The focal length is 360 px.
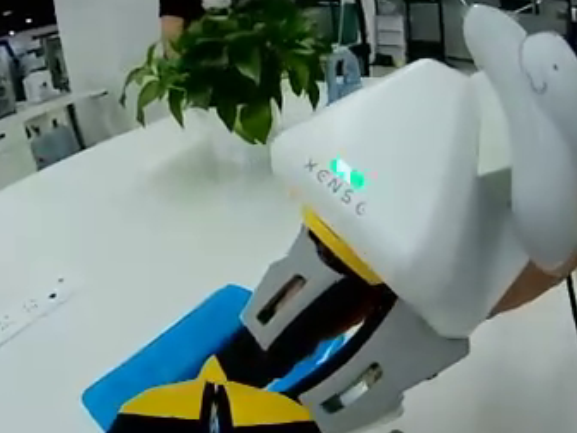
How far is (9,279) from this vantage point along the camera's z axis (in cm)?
40.1

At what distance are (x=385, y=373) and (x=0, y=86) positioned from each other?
327.6 cm

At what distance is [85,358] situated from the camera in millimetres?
298

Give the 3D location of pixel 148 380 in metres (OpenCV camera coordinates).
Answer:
(-0.106, 0.133, 0.252)

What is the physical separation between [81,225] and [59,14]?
3173mm

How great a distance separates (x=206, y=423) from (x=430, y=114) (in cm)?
9.4

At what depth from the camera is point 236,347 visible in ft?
0.502

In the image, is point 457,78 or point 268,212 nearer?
point 457,78

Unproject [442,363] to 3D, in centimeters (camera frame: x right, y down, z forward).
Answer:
(5.5, 5.0, 11.1)

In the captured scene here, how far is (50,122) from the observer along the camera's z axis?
318.4cm

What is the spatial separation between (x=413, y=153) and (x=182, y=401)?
8.7cm

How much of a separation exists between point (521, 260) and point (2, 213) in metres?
0.832

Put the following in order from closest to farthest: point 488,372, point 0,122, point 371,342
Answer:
point 371,342
point 488,372
point 0,122

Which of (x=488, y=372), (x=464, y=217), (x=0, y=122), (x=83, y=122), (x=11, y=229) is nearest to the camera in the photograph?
(x=464, y=217)

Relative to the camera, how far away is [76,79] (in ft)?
9.091

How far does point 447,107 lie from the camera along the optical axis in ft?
0.232

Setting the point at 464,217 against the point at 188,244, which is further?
the point at 188,244

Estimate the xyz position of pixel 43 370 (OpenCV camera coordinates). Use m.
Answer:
(-0.235, 0.160, 0.277)

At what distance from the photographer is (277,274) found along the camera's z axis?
0.507ft

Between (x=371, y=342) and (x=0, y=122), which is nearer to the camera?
(x=371, y=342)

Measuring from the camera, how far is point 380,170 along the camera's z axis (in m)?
0.072

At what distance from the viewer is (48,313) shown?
0.349 m

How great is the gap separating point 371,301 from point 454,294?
0.074 m
